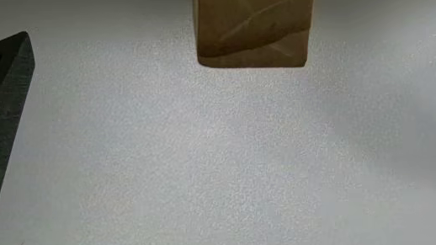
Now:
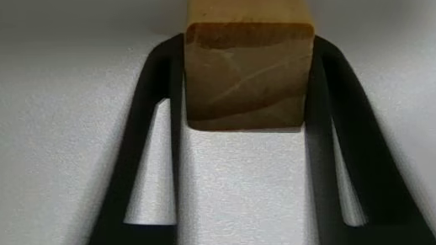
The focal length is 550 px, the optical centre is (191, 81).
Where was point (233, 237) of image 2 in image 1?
[266, 193]
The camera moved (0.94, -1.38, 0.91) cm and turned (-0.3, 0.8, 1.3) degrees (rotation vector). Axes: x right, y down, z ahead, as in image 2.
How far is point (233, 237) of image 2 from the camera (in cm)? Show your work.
In image 1: (266, 193)
Lens distortion: small
With the camera's turn undone = (266, 193) rotated by (0.3, -0.8, -1.3) degrees = (261, 188)
Disparity in y = 188 - 237 = -49 px
Pixels from centre = 188 - 81 = 107 px
Depth = (focal length * move down - pixels from centre * move ahead) / disparity = (550 * (-1.38) - 107 * 0.91) / (-49) = (-759 - 97.37) / (-49) = -856.37 / (-49) = 17.5 cm
